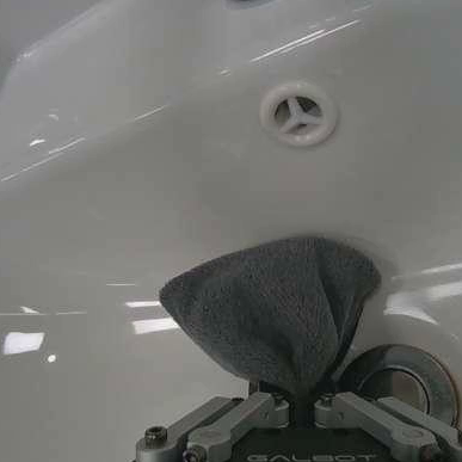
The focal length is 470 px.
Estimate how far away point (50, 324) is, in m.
0.276
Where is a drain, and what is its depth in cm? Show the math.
Pixel: (297, 112)
Opposite edges: (260, 114), (337, 114)
Size in the image = 337 - 260 = 77 px
Physical size ≈ 3.0 cm
Depth = focal length * physical size / size in the image = 470 * 3.0 / 77 = 18.3 cm
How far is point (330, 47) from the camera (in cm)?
16.1
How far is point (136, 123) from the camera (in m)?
0.197
